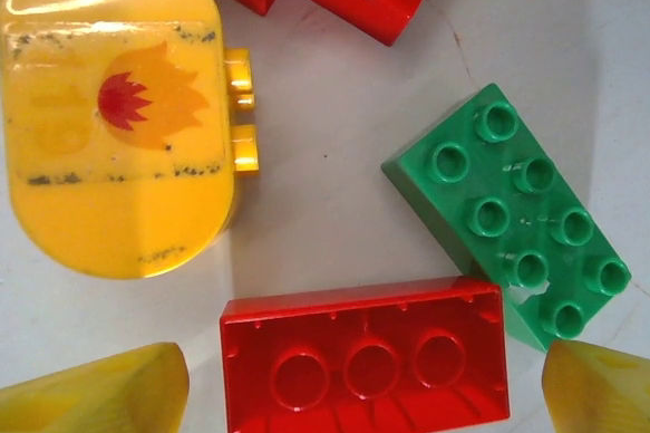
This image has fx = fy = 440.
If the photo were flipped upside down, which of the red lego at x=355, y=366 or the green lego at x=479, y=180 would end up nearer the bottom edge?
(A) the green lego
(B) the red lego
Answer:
(A) the green lego
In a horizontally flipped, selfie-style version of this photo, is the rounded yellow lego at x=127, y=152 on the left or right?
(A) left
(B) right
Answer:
(B) right
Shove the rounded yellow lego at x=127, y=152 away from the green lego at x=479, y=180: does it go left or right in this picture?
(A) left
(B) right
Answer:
(A) left
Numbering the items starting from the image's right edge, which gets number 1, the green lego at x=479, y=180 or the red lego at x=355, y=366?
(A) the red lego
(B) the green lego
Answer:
(B) the green lego
